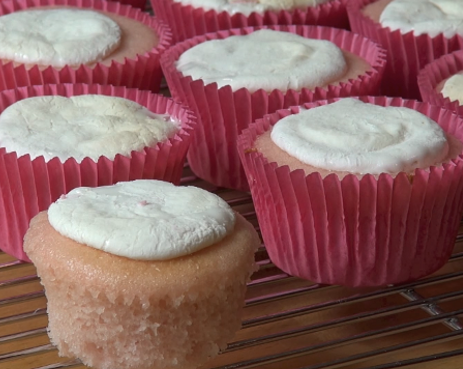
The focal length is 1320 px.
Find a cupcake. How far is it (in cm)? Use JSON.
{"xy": [261, 83], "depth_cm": 41.0}
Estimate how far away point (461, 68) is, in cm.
43.3
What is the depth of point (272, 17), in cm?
46.6
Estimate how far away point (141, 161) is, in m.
0.378
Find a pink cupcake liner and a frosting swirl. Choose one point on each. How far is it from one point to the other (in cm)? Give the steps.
Pink cupcake liner: pixel (255, 105), depth ~ 41.1 cm
Frosting swirl: pixel (142, 218), depth ~ 33.1 cm
Gap in the image plane ~ 4.4 cm
Depth gap = 41.1 - 33.1 = 8.0 cm
Distance = sqrt(gap in the image plane**2 + depth gap**2) = sqrt(4.4**2 + 8.0**2) = 9.1 cm
